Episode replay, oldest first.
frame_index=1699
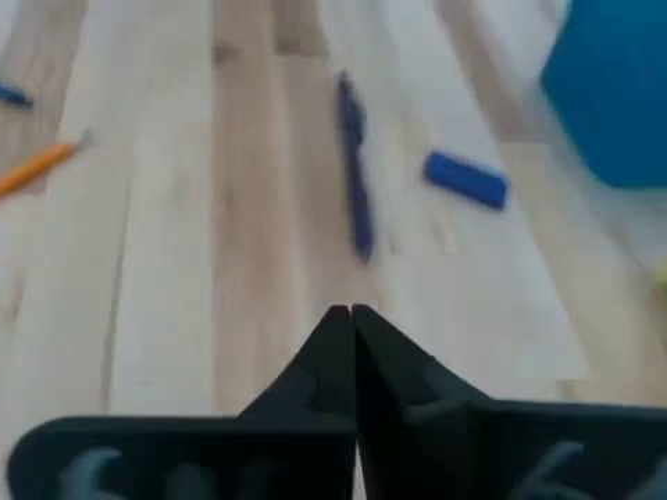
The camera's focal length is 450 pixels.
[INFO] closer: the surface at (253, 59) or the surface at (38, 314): The surface at (38, 314)
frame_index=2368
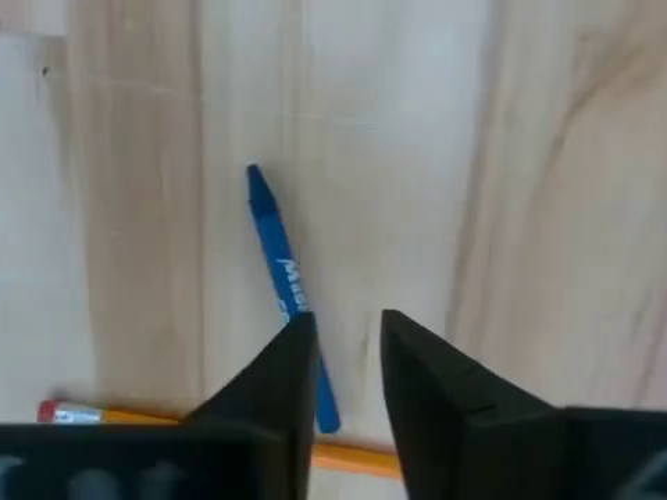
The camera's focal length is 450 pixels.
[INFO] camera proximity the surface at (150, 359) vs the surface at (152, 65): The surface at (152, 65)
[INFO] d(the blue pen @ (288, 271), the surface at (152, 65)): 69mm
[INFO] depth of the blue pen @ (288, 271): 136mm
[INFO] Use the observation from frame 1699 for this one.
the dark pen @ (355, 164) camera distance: 269mm
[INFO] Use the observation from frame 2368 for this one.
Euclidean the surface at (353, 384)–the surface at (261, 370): 88mm
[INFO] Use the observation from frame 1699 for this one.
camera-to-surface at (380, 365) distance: 74mm
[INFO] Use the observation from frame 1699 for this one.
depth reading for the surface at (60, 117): 255mm
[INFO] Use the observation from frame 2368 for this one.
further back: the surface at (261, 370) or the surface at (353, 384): The surface at (353, 384)
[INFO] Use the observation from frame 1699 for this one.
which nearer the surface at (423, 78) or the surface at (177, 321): The surface at (177, 321)
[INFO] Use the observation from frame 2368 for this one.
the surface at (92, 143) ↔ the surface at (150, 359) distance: 69mm
